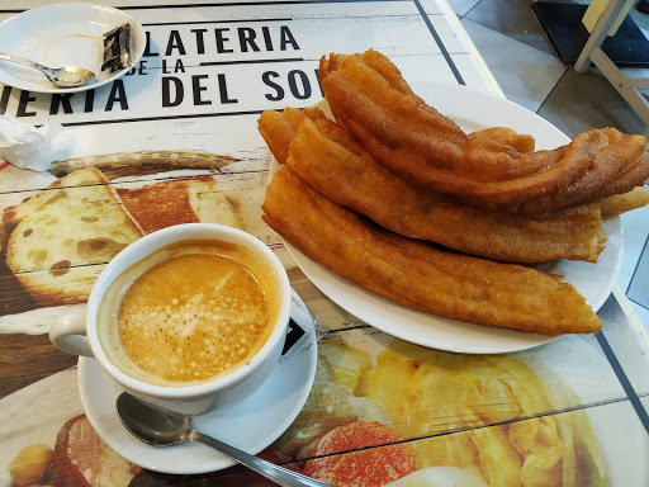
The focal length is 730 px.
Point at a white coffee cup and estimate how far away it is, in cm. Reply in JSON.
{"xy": [192, 393], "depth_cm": 33.7}
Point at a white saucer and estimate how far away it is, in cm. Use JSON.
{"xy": [221, 425], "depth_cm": 37.7}
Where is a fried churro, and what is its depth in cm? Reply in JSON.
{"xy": [421, 204], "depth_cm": 43.8}
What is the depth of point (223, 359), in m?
0.37
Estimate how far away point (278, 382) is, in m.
0.40
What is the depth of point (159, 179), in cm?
52.0
